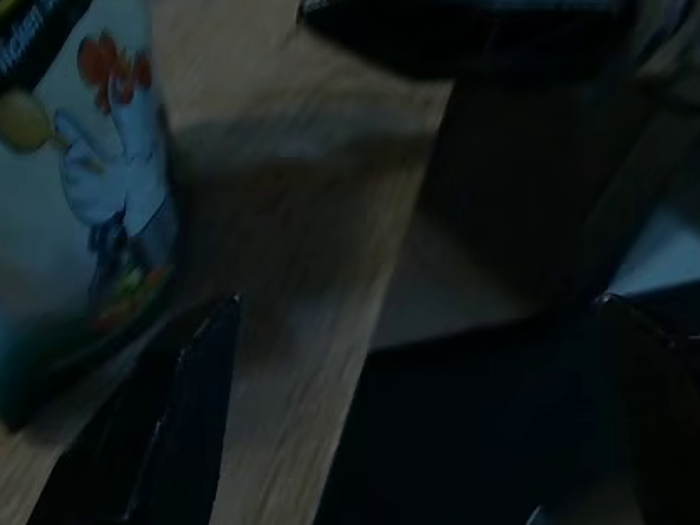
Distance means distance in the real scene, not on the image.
Please estimate how far the point at [139, 163] lies from the point at [657, 345]. No need to be exact. Tell me briefly. Answer: 0.14 m
Taking the point at [630, 383] as the reference, how far behind it is the point at [159, 234] in depth? No need to be exact. Answer in a sentence. Answer: That's about 0.11 m.
For this image, determine the depth of the point at [216, 204]. No need to be exact. Answer in a sentence. Answer: That's 0.24 m.
Next, the distance between the point at [401, 208] and the point at [4, 343]. No need to be exact. Tell me briefly. Answer: Around 0.14 m, point to point.
